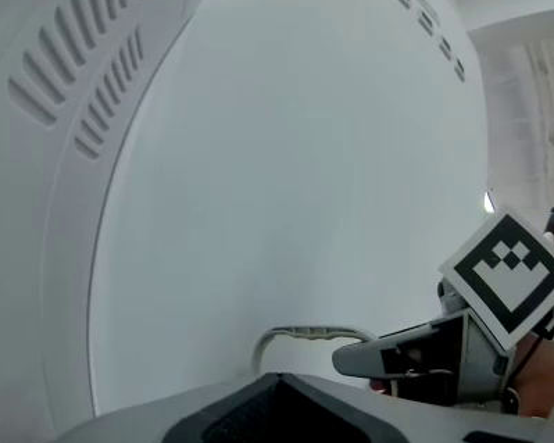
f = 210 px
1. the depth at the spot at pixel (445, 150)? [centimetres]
It's 55.9 centimetres away.
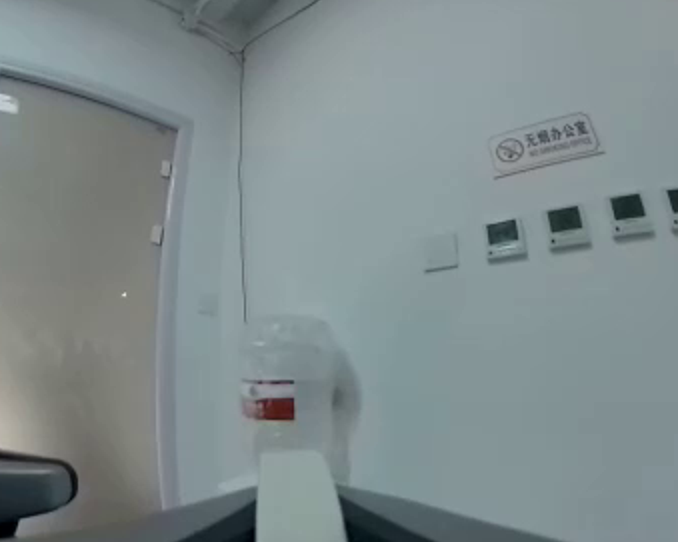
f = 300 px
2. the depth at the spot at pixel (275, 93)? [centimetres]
It's 140.0 centimetres away.
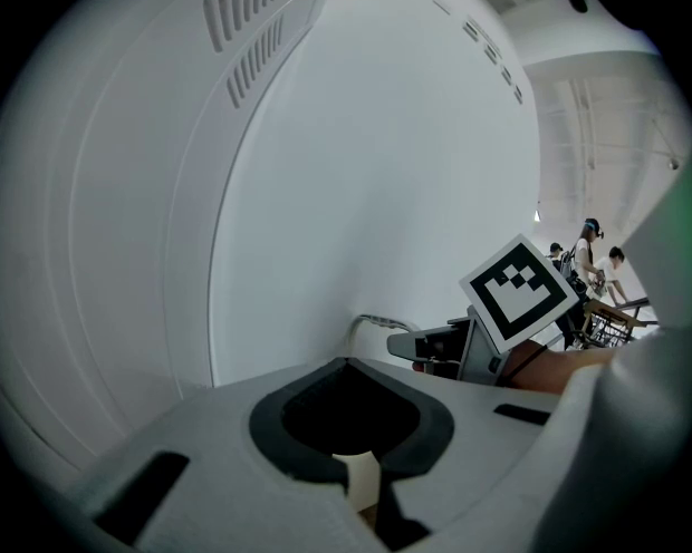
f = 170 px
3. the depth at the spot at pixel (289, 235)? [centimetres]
It's 23.6 centimetres away.
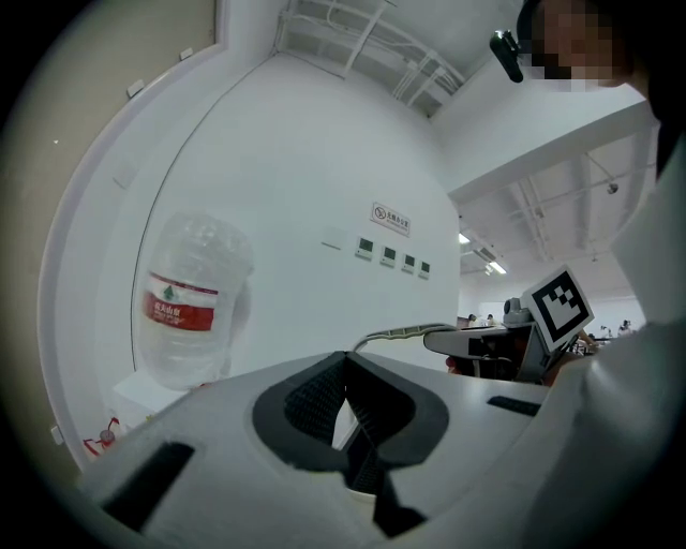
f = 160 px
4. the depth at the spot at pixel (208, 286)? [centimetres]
It's 30.4 centimetres away.
